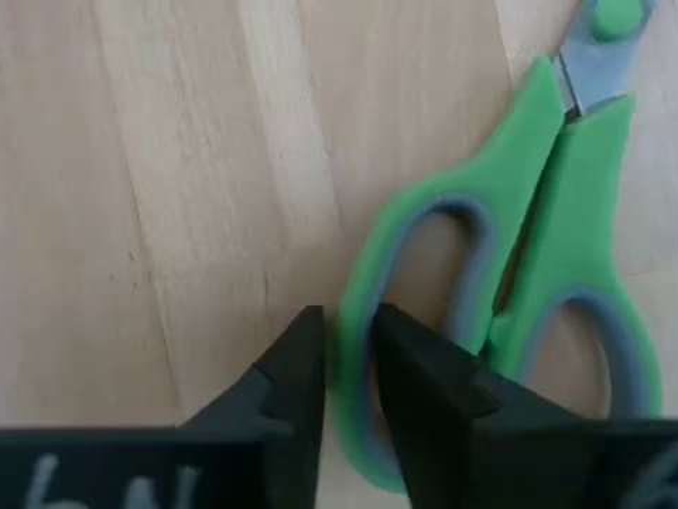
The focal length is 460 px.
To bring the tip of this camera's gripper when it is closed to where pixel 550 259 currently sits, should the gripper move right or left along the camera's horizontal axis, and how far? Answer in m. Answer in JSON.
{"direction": "right", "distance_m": 0.039}

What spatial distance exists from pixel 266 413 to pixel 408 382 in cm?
3.3

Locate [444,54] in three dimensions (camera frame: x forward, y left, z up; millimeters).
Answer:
(105, -23, 44)

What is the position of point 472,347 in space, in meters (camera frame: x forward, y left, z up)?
(0.099, -0.028, -0.019)

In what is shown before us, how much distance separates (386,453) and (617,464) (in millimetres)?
66

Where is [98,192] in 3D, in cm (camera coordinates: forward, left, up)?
(10.0, 5.3, 1.4)

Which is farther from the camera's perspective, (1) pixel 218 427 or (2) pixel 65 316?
(2) pixel 65 316

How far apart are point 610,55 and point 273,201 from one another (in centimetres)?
8.1

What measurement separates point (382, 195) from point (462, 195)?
0.058 ft

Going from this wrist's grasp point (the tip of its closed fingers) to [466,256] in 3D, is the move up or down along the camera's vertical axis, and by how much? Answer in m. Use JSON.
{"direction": "up", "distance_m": 0.018}

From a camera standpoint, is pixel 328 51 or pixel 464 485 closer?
pixel 464 485

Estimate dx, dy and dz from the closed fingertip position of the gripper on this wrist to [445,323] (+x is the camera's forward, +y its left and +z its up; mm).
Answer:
(-8, -19, 4)

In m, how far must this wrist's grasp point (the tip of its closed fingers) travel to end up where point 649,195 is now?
0.074

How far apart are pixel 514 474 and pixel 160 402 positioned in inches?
3.10

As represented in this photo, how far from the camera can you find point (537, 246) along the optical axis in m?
0.097

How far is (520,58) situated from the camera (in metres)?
0.106

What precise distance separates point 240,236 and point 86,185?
3.6cm

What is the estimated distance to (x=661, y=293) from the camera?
111 millimetres

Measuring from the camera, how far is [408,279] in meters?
0.102

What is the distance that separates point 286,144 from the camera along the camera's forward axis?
0.103m

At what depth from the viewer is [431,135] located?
10.5cm

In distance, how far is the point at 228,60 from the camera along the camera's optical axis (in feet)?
0.331

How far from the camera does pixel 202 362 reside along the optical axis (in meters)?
0.103

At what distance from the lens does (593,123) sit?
9.8 cm
